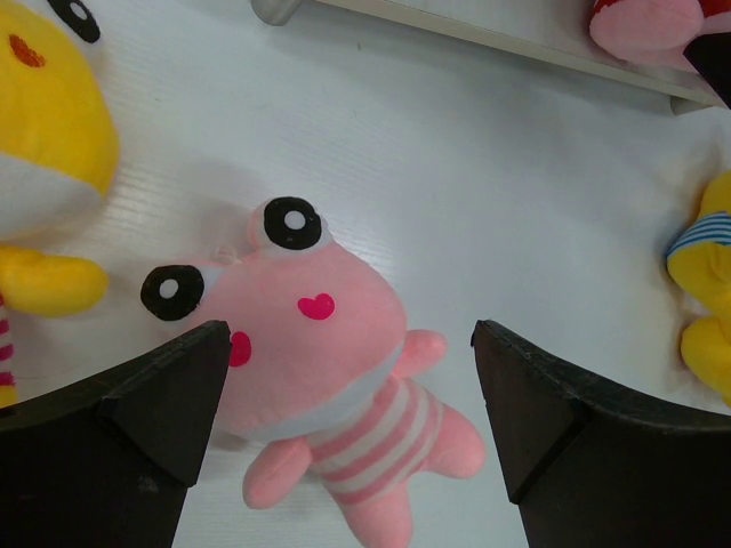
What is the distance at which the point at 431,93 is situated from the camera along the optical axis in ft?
1.054

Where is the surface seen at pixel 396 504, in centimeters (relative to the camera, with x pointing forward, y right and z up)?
(25.2, 1.6, -12.7)

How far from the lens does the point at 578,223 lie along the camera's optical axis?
41.3cm

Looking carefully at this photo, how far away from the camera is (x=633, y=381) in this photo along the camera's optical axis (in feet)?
1.550

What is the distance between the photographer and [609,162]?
17.01 inches

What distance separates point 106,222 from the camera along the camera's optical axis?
22.5 centimetres

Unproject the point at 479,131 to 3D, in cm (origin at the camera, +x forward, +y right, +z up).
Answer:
(34.6, 8.6, 11.5)

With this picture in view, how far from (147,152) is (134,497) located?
19.3 centimetres

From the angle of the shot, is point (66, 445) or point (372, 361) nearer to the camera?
point (66, 445)

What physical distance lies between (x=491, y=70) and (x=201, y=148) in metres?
0.235

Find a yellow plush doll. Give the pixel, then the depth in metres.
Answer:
(46, 137), 0.156 metres

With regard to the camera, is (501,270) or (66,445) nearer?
(66,445)

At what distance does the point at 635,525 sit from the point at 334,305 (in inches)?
5.91

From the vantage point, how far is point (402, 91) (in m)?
0.309

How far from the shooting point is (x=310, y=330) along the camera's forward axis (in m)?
0.196

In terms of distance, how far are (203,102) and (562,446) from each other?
0.243m

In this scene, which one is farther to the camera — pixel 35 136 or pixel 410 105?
pixel 410 105

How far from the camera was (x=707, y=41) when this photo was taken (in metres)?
0.261
